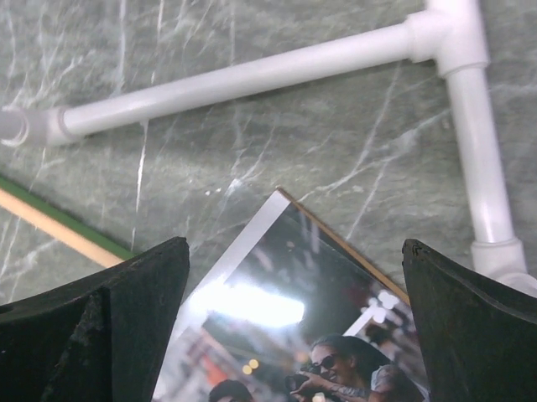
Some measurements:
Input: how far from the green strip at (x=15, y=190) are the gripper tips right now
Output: 34.2 cm.
